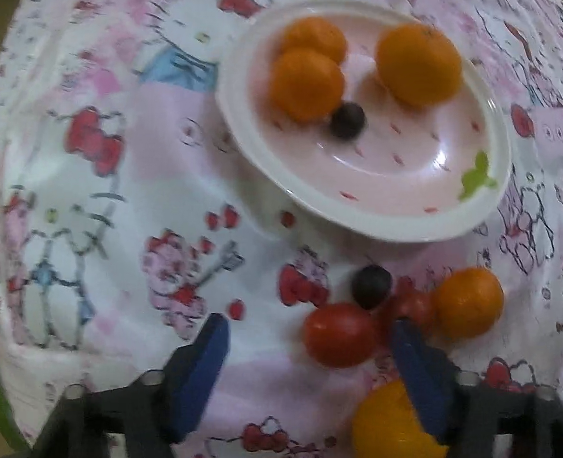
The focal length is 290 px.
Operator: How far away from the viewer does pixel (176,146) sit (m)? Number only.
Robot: 0.142
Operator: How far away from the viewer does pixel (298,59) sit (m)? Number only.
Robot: 0.137
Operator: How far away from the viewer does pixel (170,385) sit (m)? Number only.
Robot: 0.070
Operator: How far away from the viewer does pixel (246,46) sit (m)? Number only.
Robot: 0.155
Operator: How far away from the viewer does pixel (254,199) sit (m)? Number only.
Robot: 0.147
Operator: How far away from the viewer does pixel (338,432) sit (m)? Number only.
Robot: 0.125
